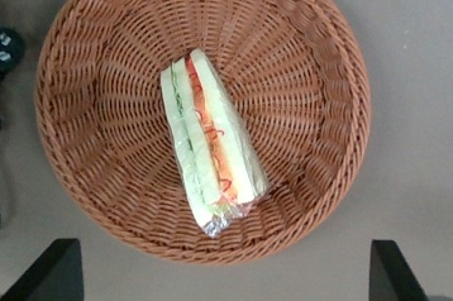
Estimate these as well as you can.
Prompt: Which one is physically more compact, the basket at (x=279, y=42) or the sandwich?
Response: the sandwich

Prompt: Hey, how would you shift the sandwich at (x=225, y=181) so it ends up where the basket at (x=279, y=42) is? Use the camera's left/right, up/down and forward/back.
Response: 0.042 meters right; 0.113 meters up; 0.074 meters forward

